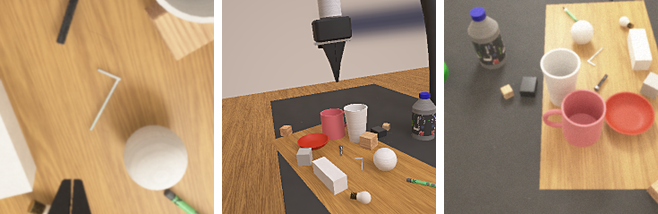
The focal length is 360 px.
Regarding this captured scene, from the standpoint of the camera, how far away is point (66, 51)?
31.2 centimetres

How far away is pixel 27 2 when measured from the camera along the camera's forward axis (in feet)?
0.949

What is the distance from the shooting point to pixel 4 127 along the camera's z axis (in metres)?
0.302

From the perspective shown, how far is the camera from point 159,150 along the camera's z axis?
30.8 centimetres

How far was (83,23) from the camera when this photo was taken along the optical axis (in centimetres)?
30.1

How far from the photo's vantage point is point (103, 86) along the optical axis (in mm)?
330

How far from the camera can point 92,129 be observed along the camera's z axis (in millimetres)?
346

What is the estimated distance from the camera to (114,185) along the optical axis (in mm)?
381
